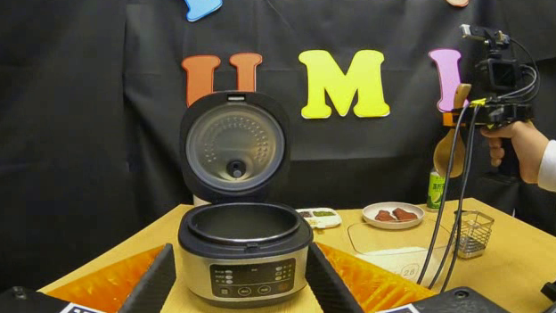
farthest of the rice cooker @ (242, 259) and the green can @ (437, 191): the green can
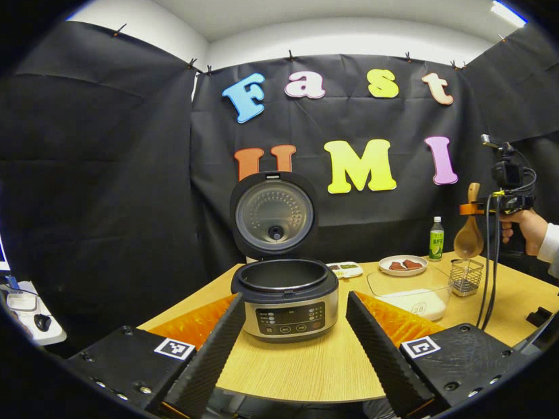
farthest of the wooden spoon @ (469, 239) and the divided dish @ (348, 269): the divided dish
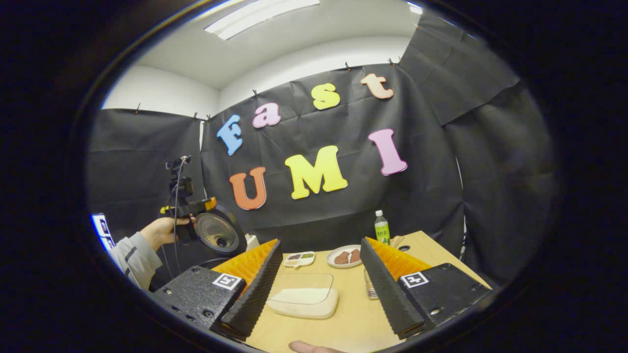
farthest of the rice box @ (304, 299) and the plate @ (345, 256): the plate
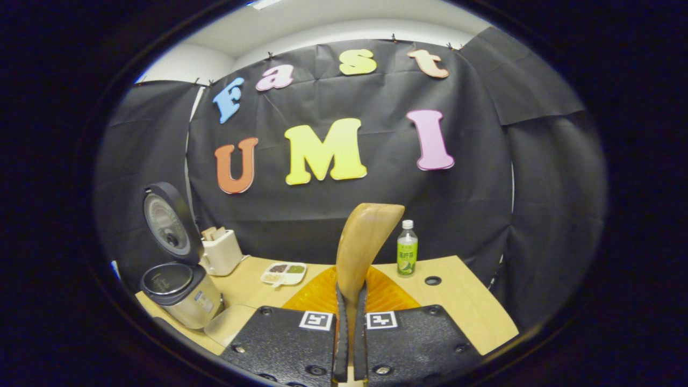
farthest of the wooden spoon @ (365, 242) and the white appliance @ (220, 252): the white appliance
